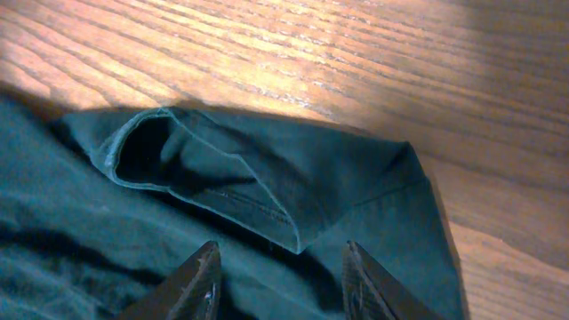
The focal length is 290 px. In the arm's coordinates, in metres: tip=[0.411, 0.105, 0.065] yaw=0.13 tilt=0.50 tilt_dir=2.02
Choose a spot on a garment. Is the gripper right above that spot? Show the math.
Garment: at (131, 185)
Where the gripper would land: (299, 233)
Error right in the picture ≈ -0.090 m
Error up in the picture ≈ 0.023 m
Picture right, in the arm's axes = (cos(yaw), sin(yaw)) = (cos(0.13), sin(0.13)) = (0.992, 0.130)
Picture up, in the arm's axes = (-sin(yaw), cos(yaw)) = (-0.130, 0.992)
Move = error right * picture right + error up * picture up = -0.090 * (0.992, 0.130) + 0.023 * (-0.130, 0.992) = (-0.092, 0.011) m
Target = tip + move = (0.411, 0.105) + (-0.092, 0.011) = (0.319, 0.116) m
Length of the move = sqrt((-0.092)^2 + 0.011^2) = 0.093 m
Lined up (within 0.02 m)? 0.093 >= 0.02, so no
